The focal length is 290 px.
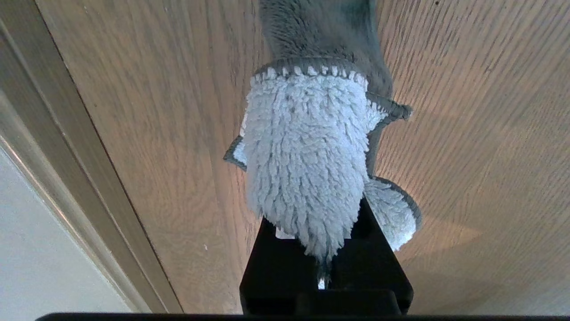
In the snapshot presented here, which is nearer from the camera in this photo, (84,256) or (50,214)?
(50,214)

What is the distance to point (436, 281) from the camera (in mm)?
401

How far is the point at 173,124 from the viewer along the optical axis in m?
0.267

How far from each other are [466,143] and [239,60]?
7.71 inches

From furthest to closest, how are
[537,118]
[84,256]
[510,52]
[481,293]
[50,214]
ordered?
[481,293]
[84,256]
[50,214]
[537,118]
[510,52]

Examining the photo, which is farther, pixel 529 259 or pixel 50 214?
pixel 529 259

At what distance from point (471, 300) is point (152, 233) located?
47.2cm

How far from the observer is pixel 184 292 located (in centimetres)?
55.0

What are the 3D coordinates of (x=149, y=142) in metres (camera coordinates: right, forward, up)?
(-0.133, 0.286, 0.022)

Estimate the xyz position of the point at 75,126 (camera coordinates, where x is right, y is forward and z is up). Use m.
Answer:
(-0.186, 0.258, 0.035)

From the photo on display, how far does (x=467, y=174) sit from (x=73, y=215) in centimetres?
37.6

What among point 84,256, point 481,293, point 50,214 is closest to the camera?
point 50,214

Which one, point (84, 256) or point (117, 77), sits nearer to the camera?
point (117, 77)

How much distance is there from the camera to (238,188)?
320 mm

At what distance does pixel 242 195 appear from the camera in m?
0.327

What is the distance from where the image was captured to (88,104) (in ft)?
0.858

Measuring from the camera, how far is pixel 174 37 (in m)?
0.208

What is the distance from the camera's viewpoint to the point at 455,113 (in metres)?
0.223

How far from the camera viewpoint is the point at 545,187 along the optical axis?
0.262m

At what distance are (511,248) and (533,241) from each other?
0.022 meters

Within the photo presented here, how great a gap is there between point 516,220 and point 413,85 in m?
0.202

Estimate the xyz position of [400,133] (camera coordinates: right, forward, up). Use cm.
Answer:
(9.7, 24.3, 2.7)

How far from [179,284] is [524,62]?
0.564 meters
